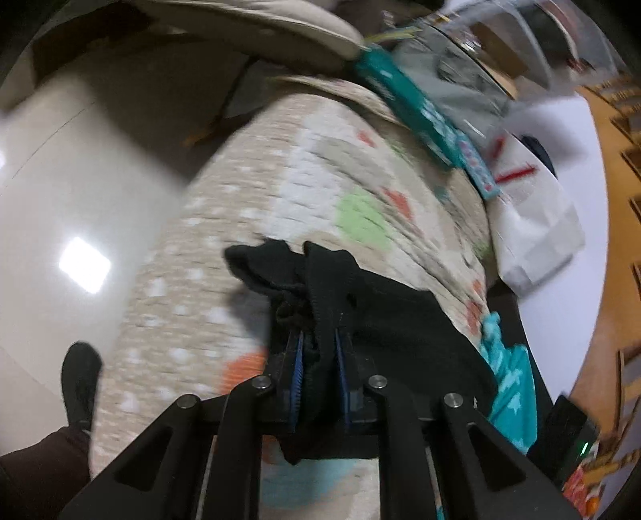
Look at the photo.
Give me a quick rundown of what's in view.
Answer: A gripper is over a black cloth item lying on a patterned, quilted-looking cover. Behind it are a teal box, bags and other clutter near a white surface, with a shiny tiled floor on the left. Someone's dark shoe and trouser leg show at the lower left.
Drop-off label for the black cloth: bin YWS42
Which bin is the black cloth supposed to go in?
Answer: bin YWS42
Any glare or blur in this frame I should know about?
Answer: Yes, there's a bright light reflection on the shiny floor at left, and the image looks a bit soft overall.
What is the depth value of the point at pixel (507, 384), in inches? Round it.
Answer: 15in
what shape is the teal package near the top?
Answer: long, rectangular box
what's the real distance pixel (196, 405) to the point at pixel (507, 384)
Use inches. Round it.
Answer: 23in
